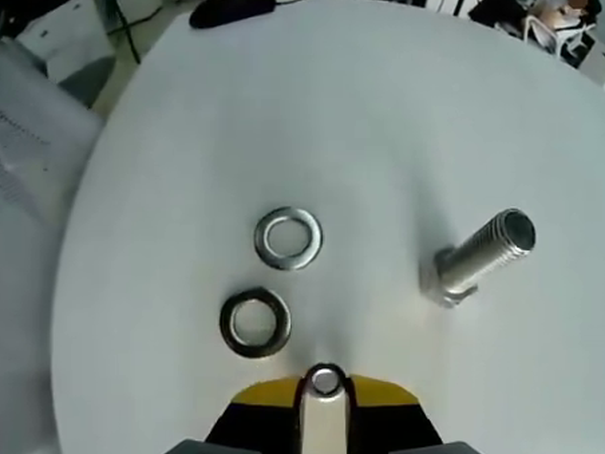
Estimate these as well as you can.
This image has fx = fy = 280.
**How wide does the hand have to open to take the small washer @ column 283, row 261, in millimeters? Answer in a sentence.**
The width of the small washer @ column 283, row 261 is 35 millimeters.

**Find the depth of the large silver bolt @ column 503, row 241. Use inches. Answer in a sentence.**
From the viewpoint of this photo, the large silver bolt @ column 503, row 241 is 3.3 inches away.

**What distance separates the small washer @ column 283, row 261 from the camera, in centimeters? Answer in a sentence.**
Relative to the camera, the small washer @ column 283, row 261 sits at a depth of 14.4 centimeters.

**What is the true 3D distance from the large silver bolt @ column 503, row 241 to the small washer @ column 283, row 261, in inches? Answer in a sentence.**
As the crow flies, the large silver bolt @ column 503, row 241 to the small washer @ column 283, row 261 is 4.0 inches.

